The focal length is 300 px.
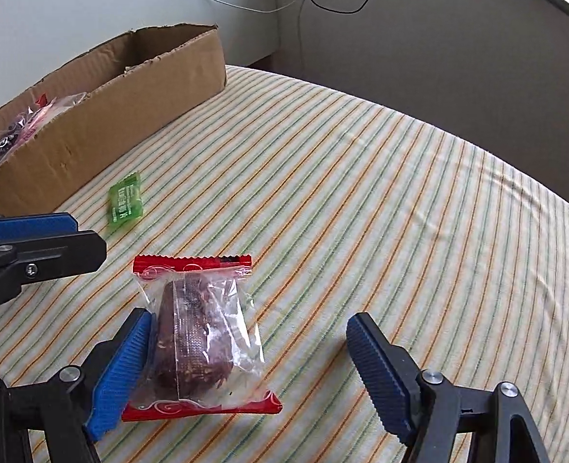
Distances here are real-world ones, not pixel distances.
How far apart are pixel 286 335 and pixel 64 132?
179 millimetres

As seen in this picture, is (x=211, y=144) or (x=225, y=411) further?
(x=211, y=144)

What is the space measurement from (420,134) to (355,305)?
0.499 feet

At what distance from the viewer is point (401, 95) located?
1.813 ft

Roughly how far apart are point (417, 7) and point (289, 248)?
553mm

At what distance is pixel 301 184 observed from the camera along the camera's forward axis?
17.7 centimetres

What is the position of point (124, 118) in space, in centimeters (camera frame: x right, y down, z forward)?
(-11.4, -8.4, 18.4)

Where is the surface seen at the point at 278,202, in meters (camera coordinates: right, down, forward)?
(-0.003, -0.017, 0.169)

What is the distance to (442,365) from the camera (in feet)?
0.365

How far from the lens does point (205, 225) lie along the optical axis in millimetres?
161

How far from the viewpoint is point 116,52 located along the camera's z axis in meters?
0.273

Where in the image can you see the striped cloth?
(414,201)

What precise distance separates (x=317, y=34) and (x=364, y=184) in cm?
55.4

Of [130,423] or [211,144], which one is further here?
[211,144]

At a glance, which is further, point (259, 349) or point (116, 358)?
point (259, 349)

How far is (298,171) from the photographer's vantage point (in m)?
0.184

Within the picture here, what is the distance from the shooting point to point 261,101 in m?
0.238

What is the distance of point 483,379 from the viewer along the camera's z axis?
0.342ft

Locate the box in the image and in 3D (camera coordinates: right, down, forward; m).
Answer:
(91, 137), at (-0.131, -0.066, 0.167)
